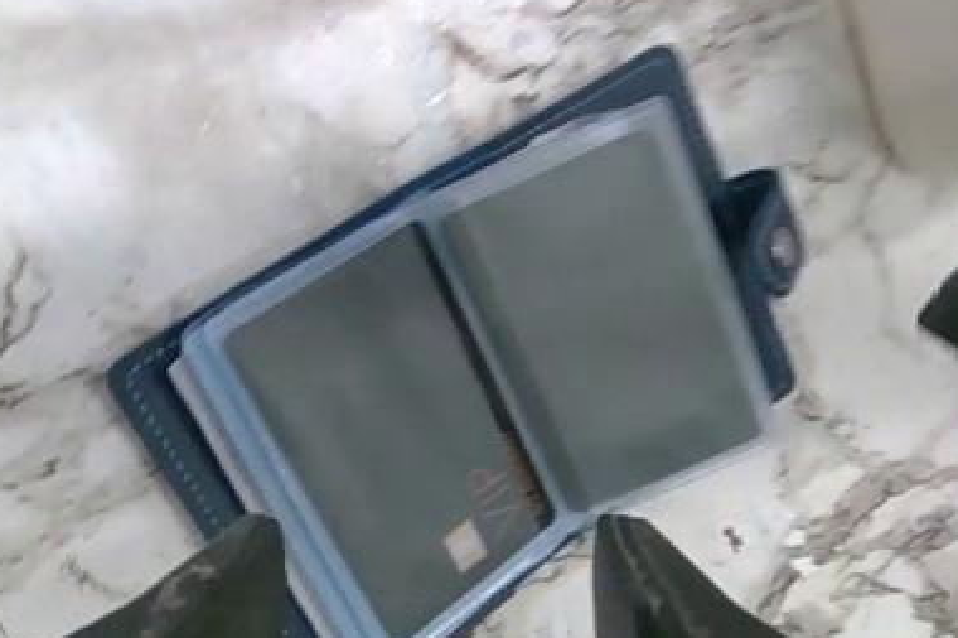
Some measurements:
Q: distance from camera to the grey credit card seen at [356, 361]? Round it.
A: Roughly 24 cm.
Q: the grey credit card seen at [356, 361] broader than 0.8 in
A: Yes.
